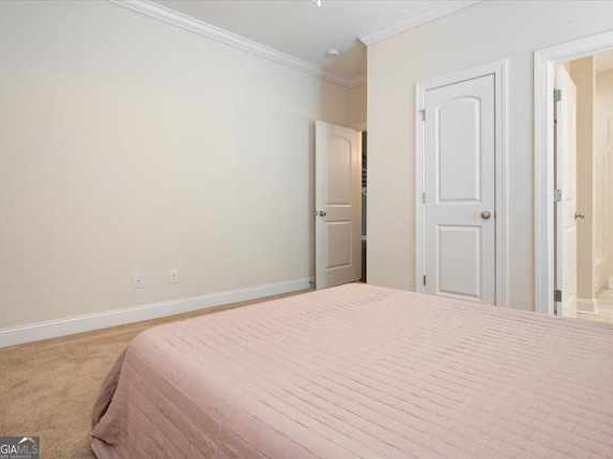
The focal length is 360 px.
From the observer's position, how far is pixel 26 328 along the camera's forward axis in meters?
2.63

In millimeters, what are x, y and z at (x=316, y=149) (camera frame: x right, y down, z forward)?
(124, -953, 4291)

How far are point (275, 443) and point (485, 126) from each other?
9.57 feet

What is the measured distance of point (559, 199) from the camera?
2570 millimetres

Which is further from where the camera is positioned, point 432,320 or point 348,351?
point 432,320

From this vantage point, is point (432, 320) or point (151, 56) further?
point (151, 56)

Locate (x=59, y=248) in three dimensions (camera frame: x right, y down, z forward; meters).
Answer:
(-1.83, 0.14, 2.75)

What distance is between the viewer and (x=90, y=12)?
2.84 metres

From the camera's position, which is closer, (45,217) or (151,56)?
(45,217)

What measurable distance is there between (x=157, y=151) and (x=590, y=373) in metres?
3.26

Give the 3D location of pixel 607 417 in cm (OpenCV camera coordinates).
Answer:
(55, 34, 64)

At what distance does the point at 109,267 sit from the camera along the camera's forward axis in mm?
2975

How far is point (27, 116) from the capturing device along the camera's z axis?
103 inches

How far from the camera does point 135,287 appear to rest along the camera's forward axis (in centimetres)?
312

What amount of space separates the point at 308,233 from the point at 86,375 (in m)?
2.83

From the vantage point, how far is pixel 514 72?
2686mm

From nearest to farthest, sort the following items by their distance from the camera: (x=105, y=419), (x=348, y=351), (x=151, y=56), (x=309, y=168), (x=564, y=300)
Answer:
(x=348, y=351) → (x=105, y=419) → (x=564, y=300) → (x=151, y=56) → (x=309, y=168)

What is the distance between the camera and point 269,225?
13.4ft

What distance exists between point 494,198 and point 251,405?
2.68m

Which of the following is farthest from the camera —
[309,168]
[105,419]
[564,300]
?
[309,168]

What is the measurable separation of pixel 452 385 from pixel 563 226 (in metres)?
2.41

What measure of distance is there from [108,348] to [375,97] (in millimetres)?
3138

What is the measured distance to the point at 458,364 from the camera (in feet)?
2.93
